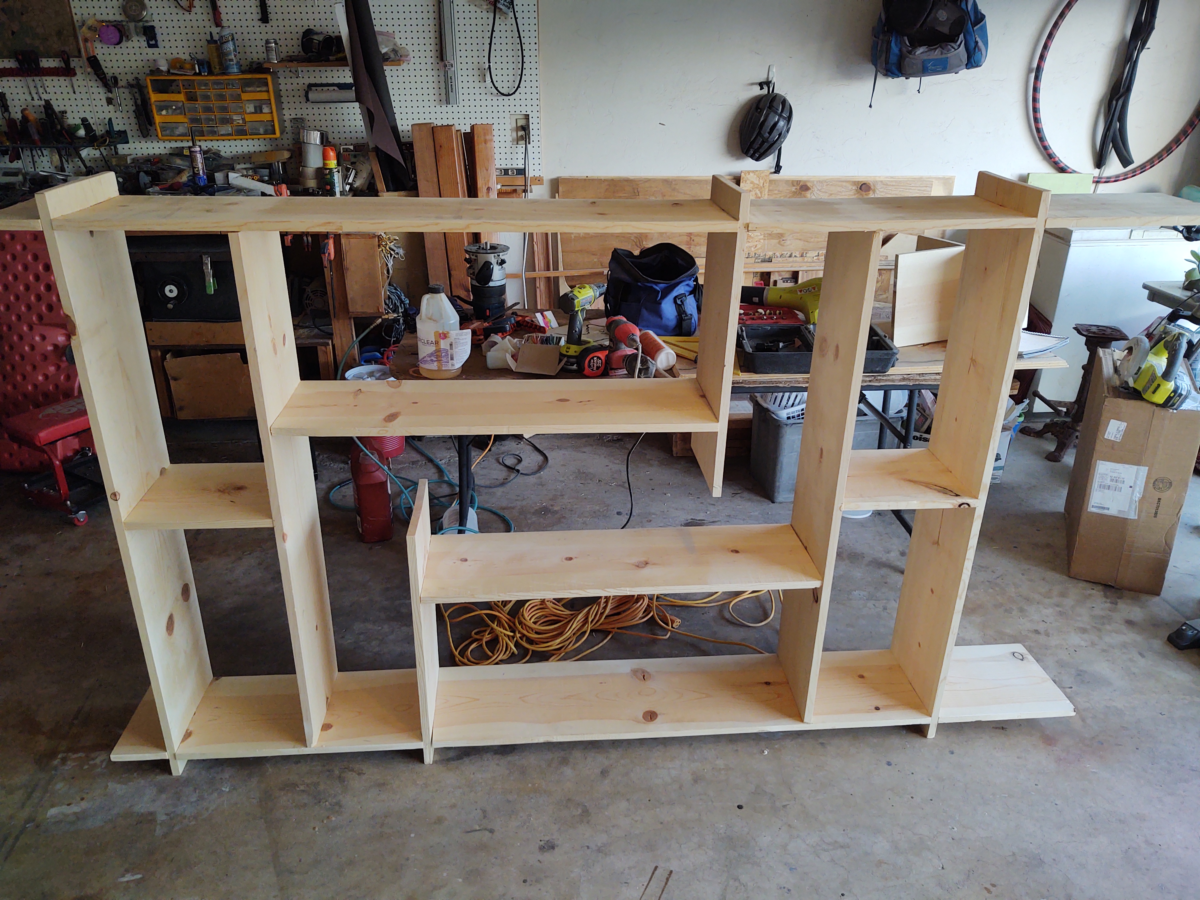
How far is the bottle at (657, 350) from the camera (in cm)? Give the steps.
Edges: (640, 331), (674, 366)
Physical size ≈ 14.3 cm
Size in the image = √((674 − 640)² + (366 − 331)²) = 49 px
Focal length ≈ 930 px
Distance = focal length × physical size ÷ size in the image = 930 × 14.3 ÷ 49 = 271.4 cm
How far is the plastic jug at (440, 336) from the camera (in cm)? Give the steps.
Edges: (440, 284), (445, 378)
Physical size ≈ 26.8 cm
Size in the image = √((445 − 440)² + (378 − 284)²) = 94 px
Distance = focal length × physical size ÷ size in the image = 930 × 26.8 ÷ 94 = 265.1 cm
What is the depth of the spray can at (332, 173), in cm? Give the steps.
Edges: (328, 145), (334, 195)
Physical size ≈ 21.8 cm
Size in the image = √((334 − 328)² + (195 − 145)²) = 50 px
Distance = focal length × physical size ÷ size in the image = 930 × 21.8 ÷ 50 = 405.5 cm
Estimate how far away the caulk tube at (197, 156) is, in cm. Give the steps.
Edges: (193, 132), (201, 186)
Physical size ≈ 22.2 cm
Size in the image = √((201 − 193)² + (186 − 132)²) = 55 px
Distance = focal length × physical size ÷ size in the image = 930 × 22.2 ÷ 55 = 375.4 cm
